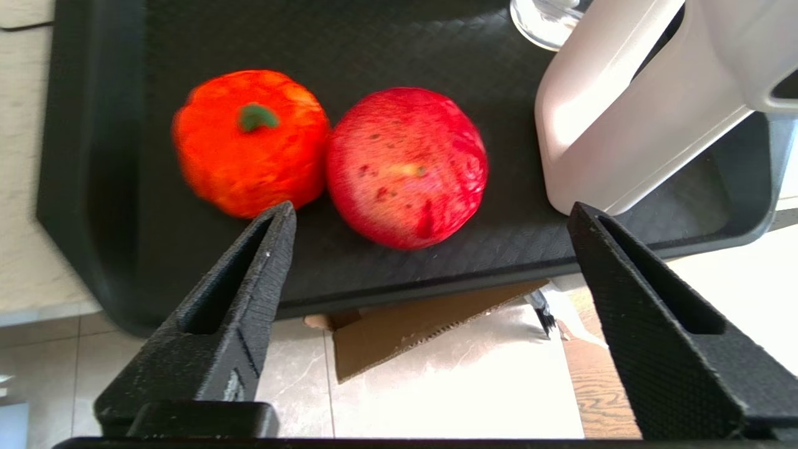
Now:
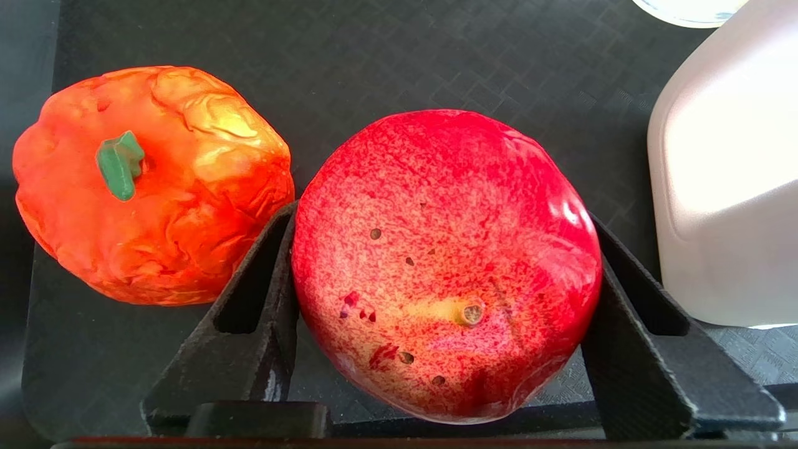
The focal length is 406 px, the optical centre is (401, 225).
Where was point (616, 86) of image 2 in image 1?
[516, 85]
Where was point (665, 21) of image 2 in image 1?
[542, 47]
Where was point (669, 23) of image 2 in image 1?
[544, 48]
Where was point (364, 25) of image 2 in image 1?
[358, 48]
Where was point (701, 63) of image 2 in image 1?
[552, 67]
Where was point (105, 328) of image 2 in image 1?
[195, 241]
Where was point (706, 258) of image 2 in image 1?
[562, 171]
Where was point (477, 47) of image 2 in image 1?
[431, 62]
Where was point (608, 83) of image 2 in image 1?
[511, 83]
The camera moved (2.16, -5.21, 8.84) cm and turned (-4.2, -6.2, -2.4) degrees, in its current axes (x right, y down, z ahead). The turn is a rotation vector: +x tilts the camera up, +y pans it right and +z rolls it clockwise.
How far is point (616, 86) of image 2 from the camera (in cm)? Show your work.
In image 1: (516, 85)
Lens distortion: small
Without the rotation = (516, 85) rotated by (4.2, 6.2, 2.4) degrees = (576, 51)
Shift in x = 576 - 616 = -40 px
Pixels from centre = 576 - 401 = 175 px
Depth = (focal length · move right - pixels from centre · move ahead) / shift = (406 · 2.16 - 175 · 8.84) / (-40) = (876.96 - 1547) / (-40) = -670.04 / (-40) = 16.8 cm
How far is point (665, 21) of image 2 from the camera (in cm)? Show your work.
In image 1: (542, 47)
Lens distortion: small
Without the rotation = (542, 47) rotated by (4.2, 6.2, 2.4) degrees = (608, 8)
Shift in x = 608 - 665 = -57 px
Pixels from centre = 608 - 401 = 207 px
Depth = (focal length · move right - pixels from centre · move ahead) / shift = (406 · 2.16 - 207 · 8.84) / (-57) = (876.96 - 1829.88) / (-57) = -952.92 / (-57) = 16.7 cm
